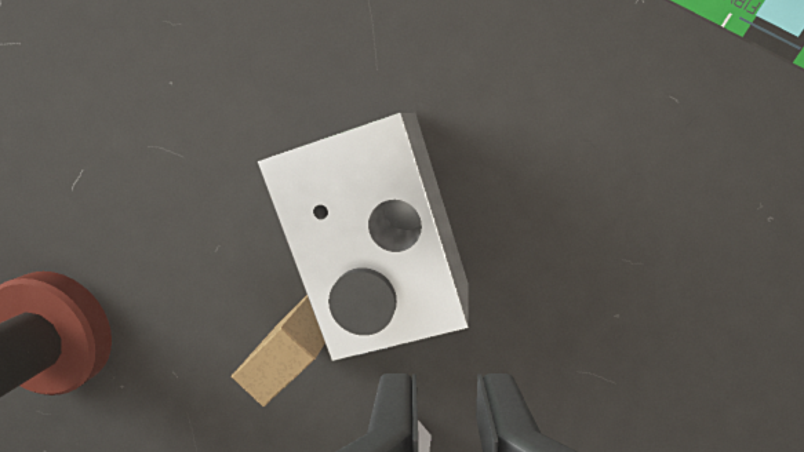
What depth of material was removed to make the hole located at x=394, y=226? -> 0.050 metres.
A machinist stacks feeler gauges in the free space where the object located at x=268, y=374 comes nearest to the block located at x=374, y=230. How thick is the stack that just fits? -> 0.006 metres.
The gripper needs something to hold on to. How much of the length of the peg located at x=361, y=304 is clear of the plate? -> 0.007 metres.
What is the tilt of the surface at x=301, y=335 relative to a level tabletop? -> 89 degrees.
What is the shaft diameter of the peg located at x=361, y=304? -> 0.034 metres.
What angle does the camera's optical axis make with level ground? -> 76 degrees.
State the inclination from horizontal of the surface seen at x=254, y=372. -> 0 degrees.
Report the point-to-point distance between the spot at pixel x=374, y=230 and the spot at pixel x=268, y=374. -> 0.097 metres.
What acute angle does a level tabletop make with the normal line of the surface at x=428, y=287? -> 90 degrees.
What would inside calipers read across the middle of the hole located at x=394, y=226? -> 0.027 metres.
